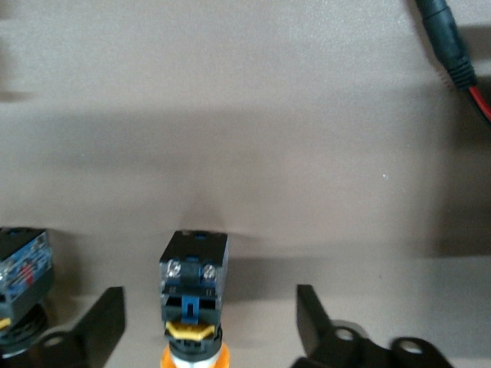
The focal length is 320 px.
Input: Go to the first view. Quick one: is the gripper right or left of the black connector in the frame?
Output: left
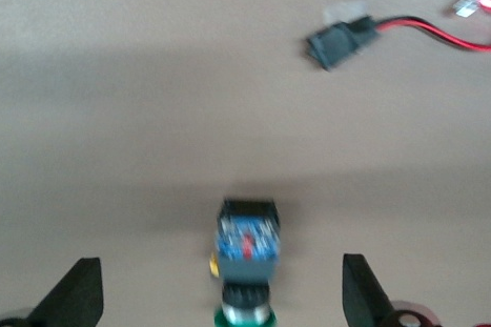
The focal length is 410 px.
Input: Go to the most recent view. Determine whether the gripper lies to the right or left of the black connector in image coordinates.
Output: left
